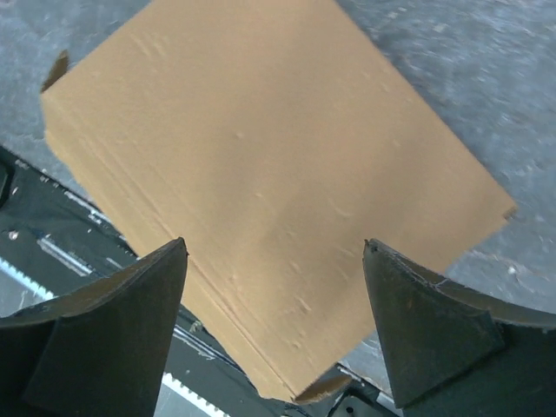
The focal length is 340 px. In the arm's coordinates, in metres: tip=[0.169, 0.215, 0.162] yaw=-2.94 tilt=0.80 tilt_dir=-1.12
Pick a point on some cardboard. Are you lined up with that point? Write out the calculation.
Cardboard: pixel (248, 129)
Where the gripper would land if it went straight down: (298, 226)
Gap right in the picture ≈ -0.033 m
Gap up in the picture ≈ 0.058 m
Picture right, in the arm's axes = (cos(yaw), sin(yaw)) = (cos(-2.94), sin(-2.94)) = (-0.980, -0.200)
Picture up, in the arm's axes = (-sin(yaw), cos(yaw)) = (0.200, -0.980)
Move = gap right × picture right + gap up × picture up = -0.033 × (-0.980, -0.200) + 0.058 × (0.200, -0.980) = (0.044, -0.050) m
New position = tip + move = (0.169, 0.215) + (0.044, -0.050) = (0.213, 0.165) m
Distance to move = √(0.044² + (-0.050)²) = 0.067 m
Lined up (within 0.02 m)? 0.067 ≥ 0.02, so no
